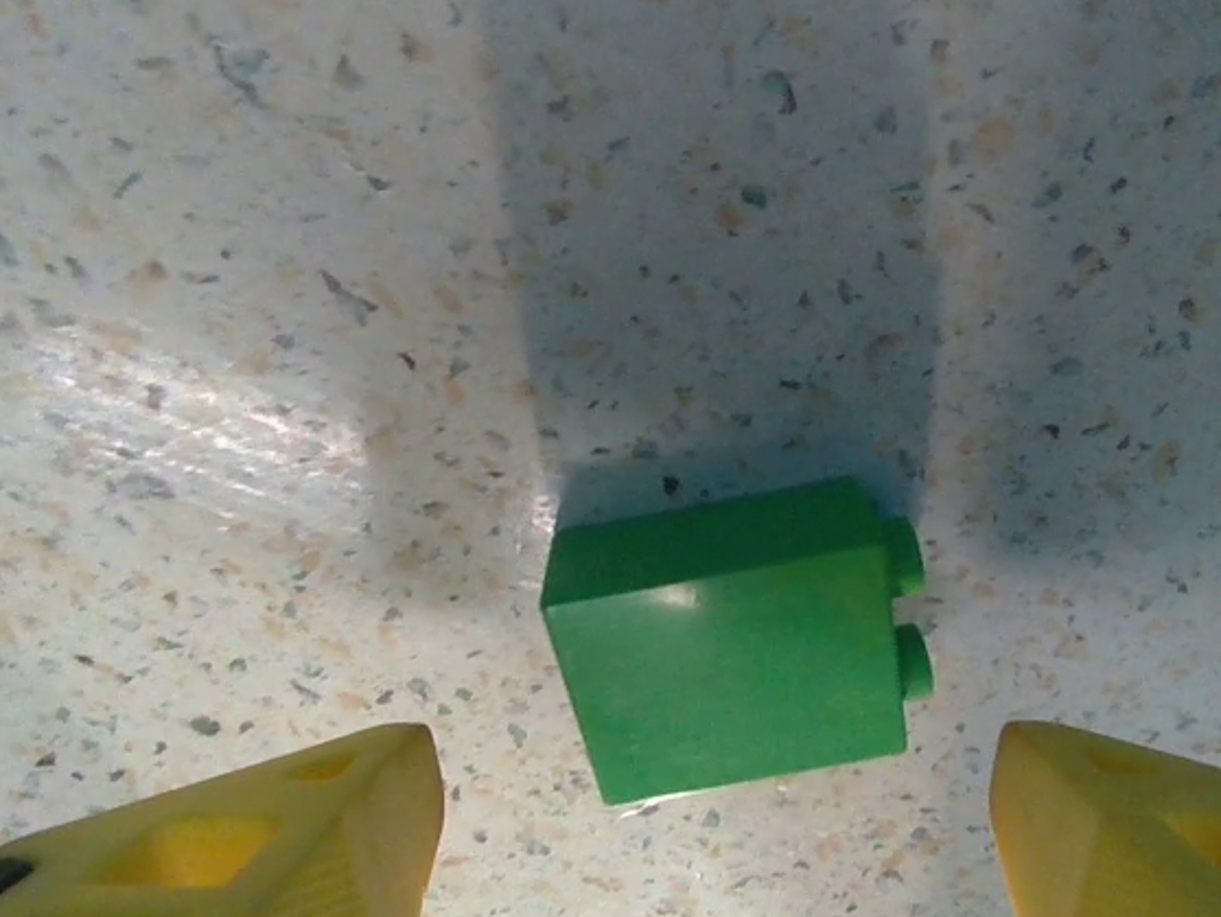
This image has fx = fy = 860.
[request] Do you know how wide the green lego is (mm)?
[reply] 37 mm
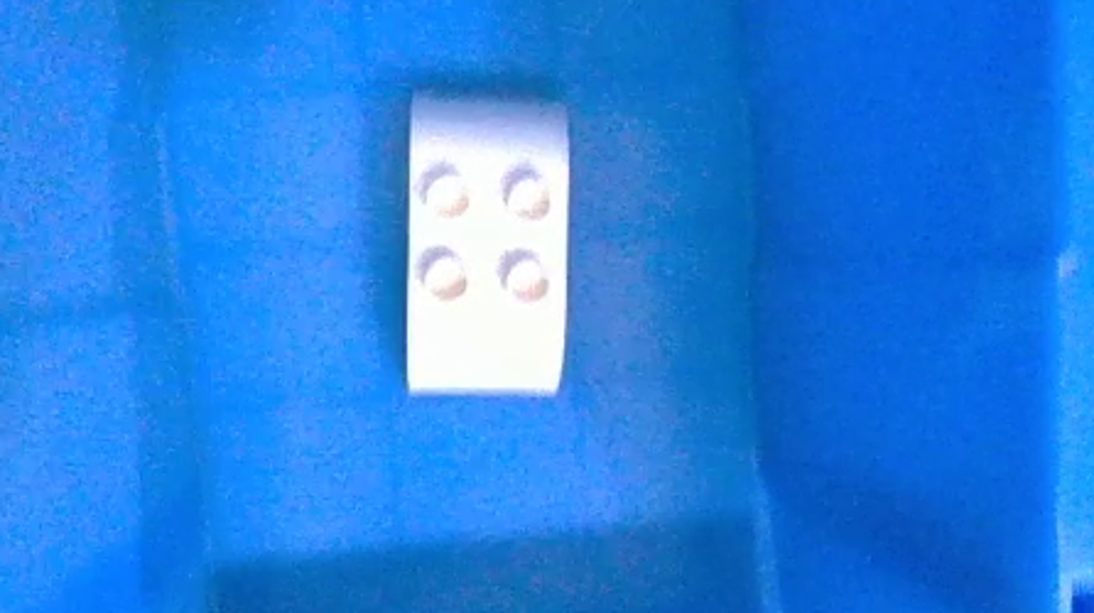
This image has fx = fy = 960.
[request] Do you know how wide the white brick is (mm)?
[reply] 32 mm
